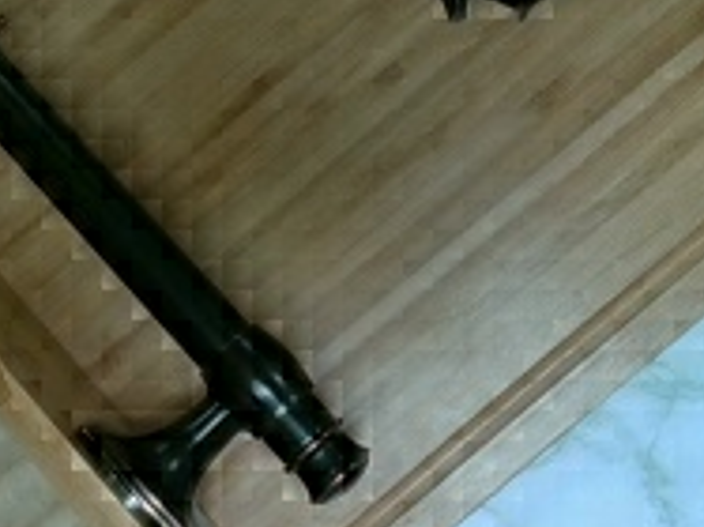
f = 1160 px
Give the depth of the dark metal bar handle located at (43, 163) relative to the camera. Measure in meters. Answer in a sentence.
Seen from the camera, the dark metal bar handle located at (43, 163) lies at a depth of 0.378 m.
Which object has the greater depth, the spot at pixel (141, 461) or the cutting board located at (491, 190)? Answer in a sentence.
Of the spot at pixel (141, 461) and the cutting board located at (491, 190), the more remote from the camera is the cutting board located at (491, 190).
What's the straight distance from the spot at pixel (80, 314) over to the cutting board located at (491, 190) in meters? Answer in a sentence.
A string stretched from the spot at pixel (80, 314) to the cutting board located at (491, 190) would measure 0.161 m.
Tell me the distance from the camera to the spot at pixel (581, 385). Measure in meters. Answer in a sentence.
The depth of the spot at pixel (581, 385) is 0.429 m.
